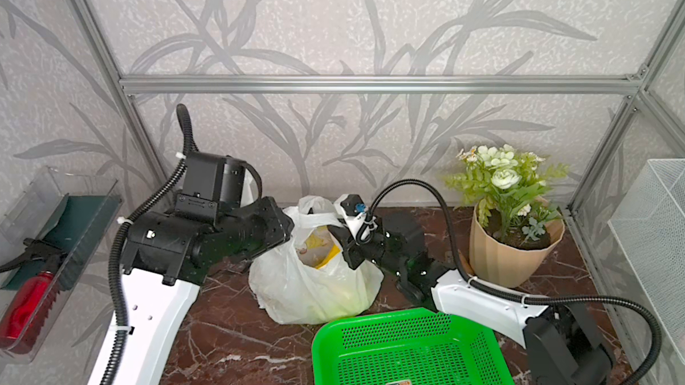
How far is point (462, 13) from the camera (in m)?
0.87
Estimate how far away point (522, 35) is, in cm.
90.3
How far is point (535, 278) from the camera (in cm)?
106.8
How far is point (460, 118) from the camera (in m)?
1.06
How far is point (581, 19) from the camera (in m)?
0.88
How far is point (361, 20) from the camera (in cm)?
87.7
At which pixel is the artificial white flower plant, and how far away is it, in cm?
(506, 185), 85.7 cm
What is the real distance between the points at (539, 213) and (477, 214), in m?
0.15
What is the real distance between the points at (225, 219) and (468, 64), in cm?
70.7
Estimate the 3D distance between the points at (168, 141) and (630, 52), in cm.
111.9
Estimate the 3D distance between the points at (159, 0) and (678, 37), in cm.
106.0
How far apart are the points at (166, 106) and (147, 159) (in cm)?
16.2
